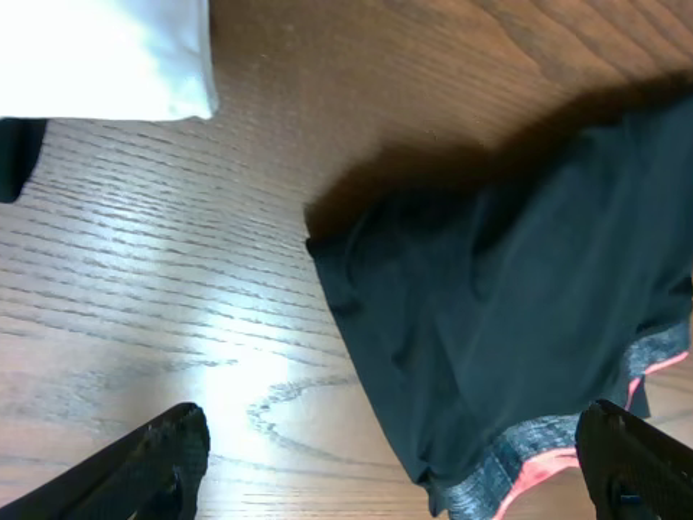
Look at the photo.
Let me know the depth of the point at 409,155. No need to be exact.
It's 0.22 metres away.
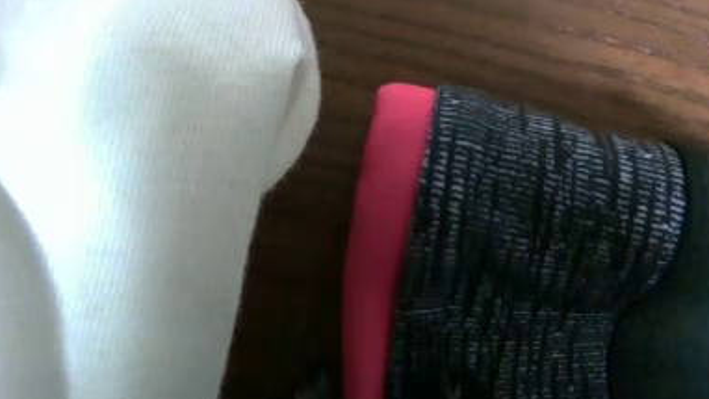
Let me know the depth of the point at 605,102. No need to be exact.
It's 0.11 metres away.
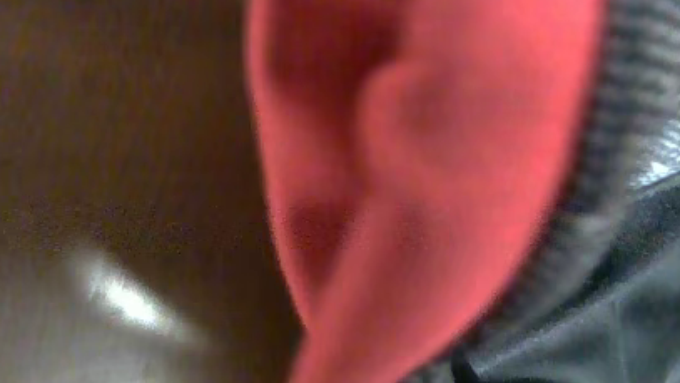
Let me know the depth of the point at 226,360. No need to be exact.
It's 0.09 metres away.
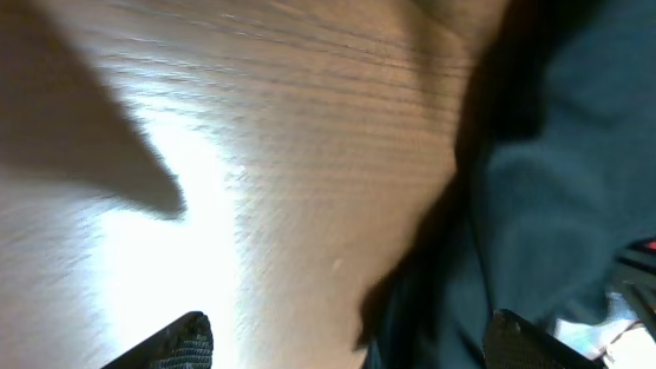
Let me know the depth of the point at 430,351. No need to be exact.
It's 0.17 metres away.
